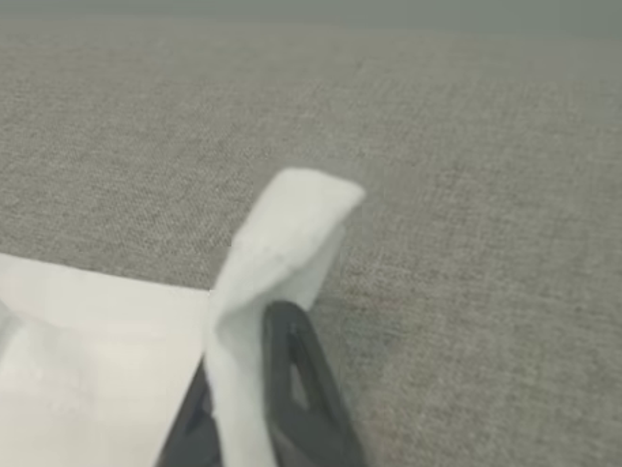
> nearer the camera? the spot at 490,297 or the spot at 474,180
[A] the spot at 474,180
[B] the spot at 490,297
[B]
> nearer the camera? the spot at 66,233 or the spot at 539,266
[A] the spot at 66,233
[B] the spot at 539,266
[B]
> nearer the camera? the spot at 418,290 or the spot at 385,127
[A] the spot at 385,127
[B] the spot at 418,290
[B]
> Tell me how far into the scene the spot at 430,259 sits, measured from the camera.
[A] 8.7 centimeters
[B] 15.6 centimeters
[B]
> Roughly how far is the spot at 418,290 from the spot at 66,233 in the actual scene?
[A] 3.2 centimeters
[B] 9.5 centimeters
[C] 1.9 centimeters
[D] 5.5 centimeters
[B]
